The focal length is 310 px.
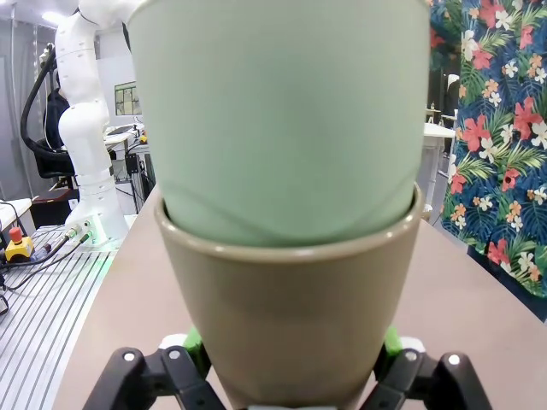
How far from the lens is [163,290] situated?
15.84 inches

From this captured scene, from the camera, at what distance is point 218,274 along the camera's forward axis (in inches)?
2.65

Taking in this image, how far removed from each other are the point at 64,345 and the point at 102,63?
4343mm

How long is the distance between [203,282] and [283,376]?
0.038m

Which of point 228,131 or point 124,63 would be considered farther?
point 124,63

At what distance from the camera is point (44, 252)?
0.721 metres

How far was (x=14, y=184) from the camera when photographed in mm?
3105

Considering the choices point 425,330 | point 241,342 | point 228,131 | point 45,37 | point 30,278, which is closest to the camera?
point 228,131

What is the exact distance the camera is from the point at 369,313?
75 millimetres

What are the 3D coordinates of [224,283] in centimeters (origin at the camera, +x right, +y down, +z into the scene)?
(-1.1, 1.6, 6.8)

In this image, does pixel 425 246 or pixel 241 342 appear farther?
pixel 425 246

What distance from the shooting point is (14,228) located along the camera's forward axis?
666 millimetres

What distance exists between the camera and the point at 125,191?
92.23 inches

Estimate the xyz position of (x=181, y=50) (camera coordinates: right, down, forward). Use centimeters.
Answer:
(-1.8, -3.1, 5.1)

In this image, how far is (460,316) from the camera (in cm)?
32.9

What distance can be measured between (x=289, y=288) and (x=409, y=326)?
0.328 meters

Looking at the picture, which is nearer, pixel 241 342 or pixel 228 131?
pixel 228 131

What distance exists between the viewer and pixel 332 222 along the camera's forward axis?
6.3 centimetres

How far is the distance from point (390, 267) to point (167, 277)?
41.7 cm

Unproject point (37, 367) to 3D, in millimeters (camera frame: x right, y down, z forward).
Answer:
(-425, 275, 382)

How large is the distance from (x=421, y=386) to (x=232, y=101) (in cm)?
10.4

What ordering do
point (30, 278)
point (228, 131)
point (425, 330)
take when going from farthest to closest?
point (30, 278)
point (425, 330)
point (228, 131)
